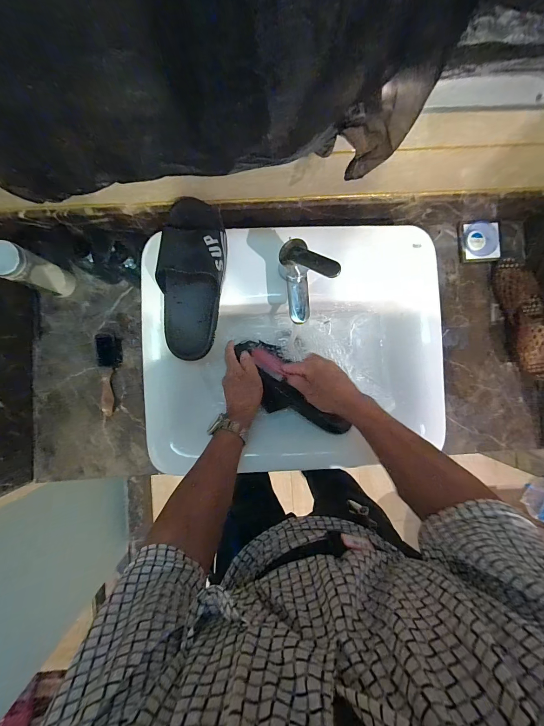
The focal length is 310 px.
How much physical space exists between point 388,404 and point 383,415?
0.17 metres

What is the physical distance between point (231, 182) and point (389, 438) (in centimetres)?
49.4

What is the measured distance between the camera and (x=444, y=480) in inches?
15.75

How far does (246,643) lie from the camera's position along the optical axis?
230mm

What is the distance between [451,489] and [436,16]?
47.0 cm

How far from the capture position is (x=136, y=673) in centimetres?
22.9

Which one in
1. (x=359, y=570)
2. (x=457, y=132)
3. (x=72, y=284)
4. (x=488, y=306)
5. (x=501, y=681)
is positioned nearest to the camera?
(x=501, y=681)

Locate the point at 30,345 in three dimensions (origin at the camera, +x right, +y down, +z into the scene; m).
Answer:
(-0.481, -0.035, 0.612)

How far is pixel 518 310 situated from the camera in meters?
0.64

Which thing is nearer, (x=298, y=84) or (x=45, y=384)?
(x=298, y=84)

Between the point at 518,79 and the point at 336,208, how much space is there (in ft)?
0.98

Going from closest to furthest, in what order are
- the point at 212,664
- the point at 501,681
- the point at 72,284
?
the point at 501,681 < the point at 212,664 < the point at 72,284

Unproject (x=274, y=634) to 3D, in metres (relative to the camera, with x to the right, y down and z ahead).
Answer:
(0.002, 0.207, 0.235)

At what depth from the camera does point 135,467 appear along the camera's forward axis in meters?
0.64

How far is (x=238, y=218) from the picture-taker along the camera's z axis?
1.957 ft

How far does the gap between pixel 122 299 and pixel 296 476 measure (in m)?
1.05

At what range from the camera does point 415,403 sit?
0.60 metres

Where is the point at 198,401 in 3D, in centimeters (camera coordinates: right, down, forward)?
(-14.2, 7.5, 59.6)

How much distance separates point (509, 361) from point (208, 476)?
0.69 m

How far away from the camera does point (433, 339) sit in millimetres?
587

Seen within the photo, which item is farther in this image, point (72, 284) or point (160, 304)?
point (72, 284)

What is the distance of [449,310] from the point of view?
2.291 feet

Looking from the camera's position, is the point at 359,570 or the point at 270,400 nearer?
the point at 359,570
